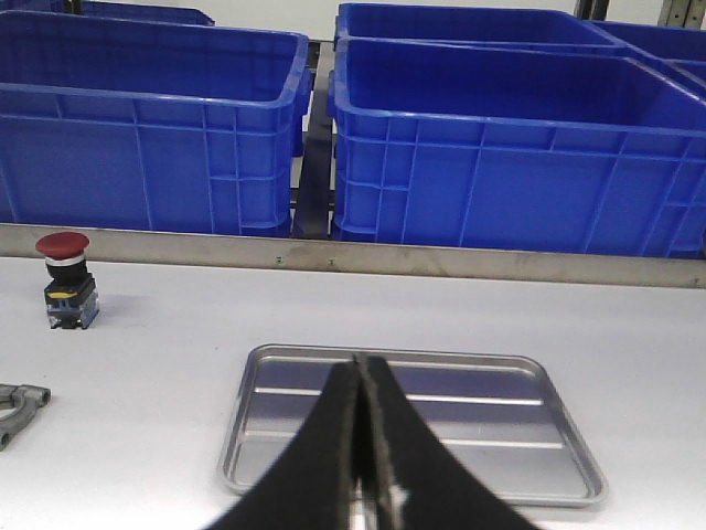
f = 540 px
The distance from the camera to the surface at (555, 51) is 32 in.
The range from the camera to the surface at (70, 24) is 30 in.
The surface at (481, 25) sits 42 in from the camera.
